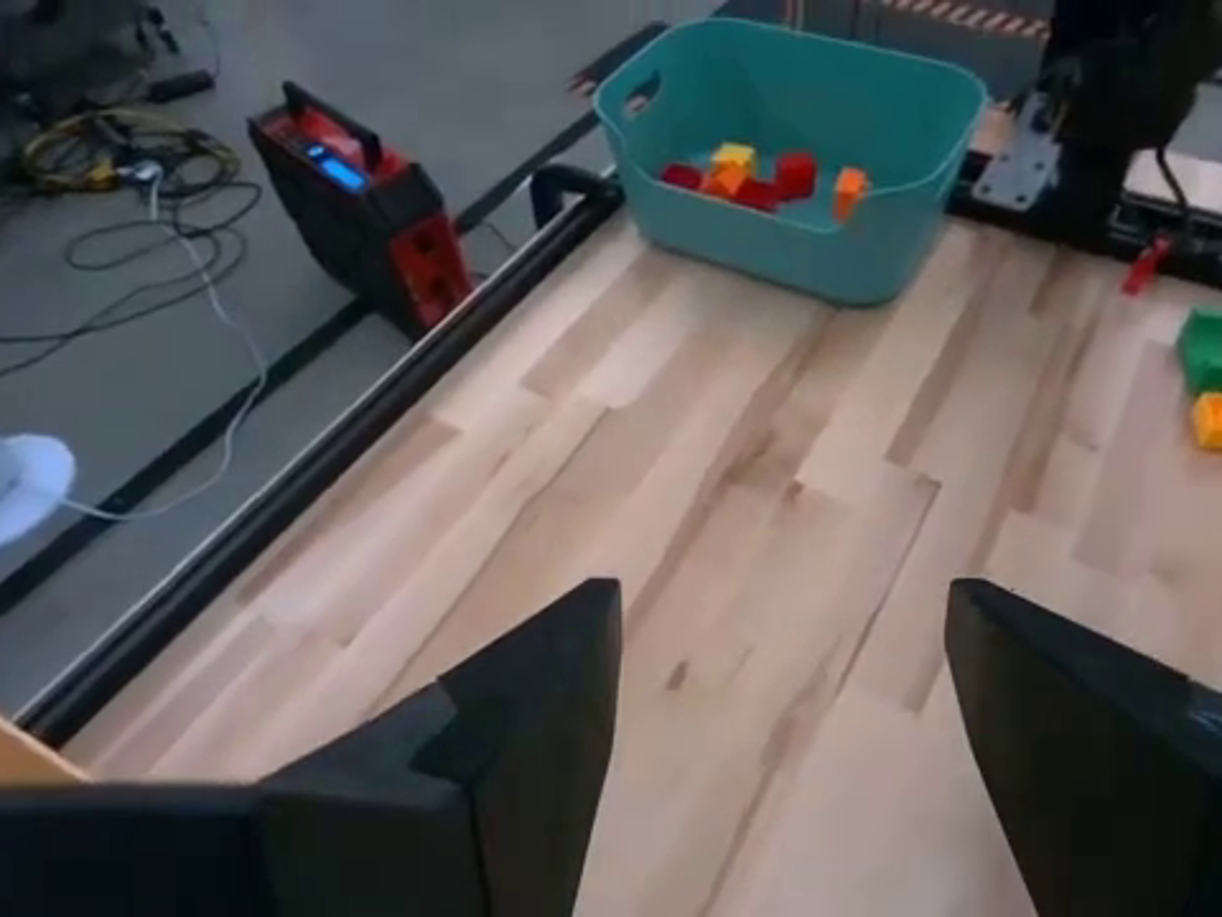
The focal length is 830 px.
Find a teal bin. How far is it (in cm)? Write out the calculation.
Pixel: (770, 87)
Edge pixels: (600, 89), (944, 200)
Span in the image = √((944 - 600)² + (200 - 89)²) = 361 px
Physical span ≈ 28.3 cm
Depth = focal length · physical span / span in the image = 830 · 28.3 / 361 = 65.1 cm
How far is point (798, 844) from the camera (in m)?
0.407
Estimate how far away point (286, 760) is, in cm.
44.4
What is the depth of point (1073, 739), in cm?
7.5
